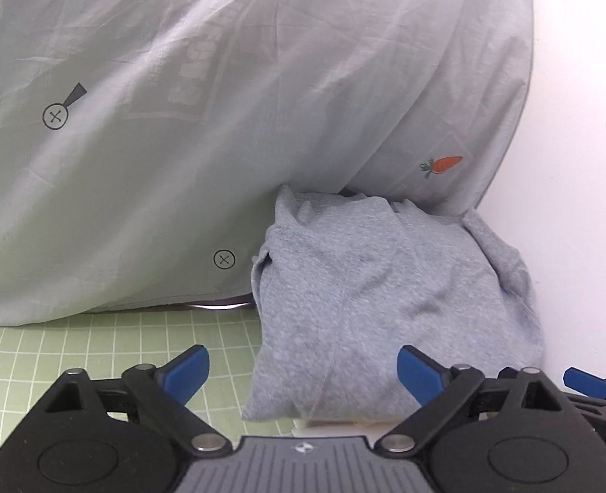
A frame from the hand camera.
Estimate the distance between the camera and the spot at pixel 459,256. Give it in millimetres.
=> 334 millimeters
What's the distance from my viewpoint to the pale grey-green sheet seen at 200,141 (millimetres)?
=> 277 millimeters
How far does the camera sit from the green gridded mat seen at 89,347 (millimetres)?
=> 341 millimeters
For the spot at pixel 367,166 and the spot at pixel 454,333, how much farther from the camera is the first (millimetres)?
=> 112 millimeters
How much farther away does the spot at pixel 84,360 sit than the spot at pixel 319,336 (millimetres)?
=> 88 millimeters
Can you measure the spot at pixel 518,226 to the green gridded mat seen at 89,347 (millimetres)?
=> 585 millimeters
